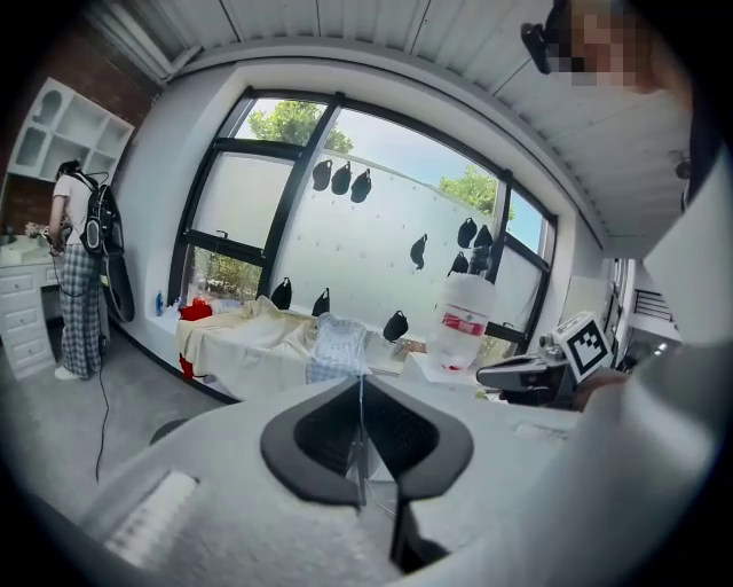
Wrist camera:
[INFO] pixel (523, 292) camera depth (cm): 141
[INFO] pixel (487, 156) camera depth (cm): 116
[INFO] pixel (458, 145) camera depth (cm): 117
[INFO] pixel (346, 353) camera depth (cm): 57
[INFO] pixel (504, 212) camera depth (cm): 122
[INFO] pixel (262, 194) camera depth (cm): 110
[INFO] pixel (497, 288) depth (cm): 136
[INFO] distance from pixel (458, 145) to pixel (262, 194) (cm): 173
